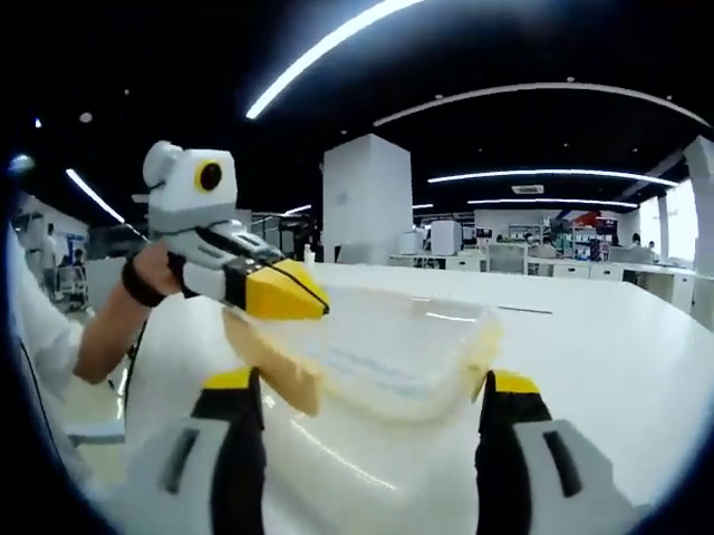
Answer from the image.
Operator: What is the distance between the camera and the cream latch @ (278, 367)?
a. 6.9in b. 1.1in c. 2.0in d. 3.7in
Robot: d
Operator: How far away from the viewer does the white pillar @ (363, 201) sit?
a. 124.5in b. 248.5in
Robot: a
Operator: Can you tell how far the surface at (206, 214) is from the camera?
a. 3.7in b. 9.1in c. 14.4in d. 5.8in
Robot: d
Operator: What's the range from the camera to the surface at (513, 220)?
a. 283.8in b. 141.2in c. 402.4in d. 200.2in
Robot: d
Operator: How much distance separates the camera from the surface at (412, 263)?
a. 118.4in b. 76.4in
Robot: a
Operator: Is distance camera to the surface at (230, 164) smaller than 4in?
a. No b. Yes
Robot: a
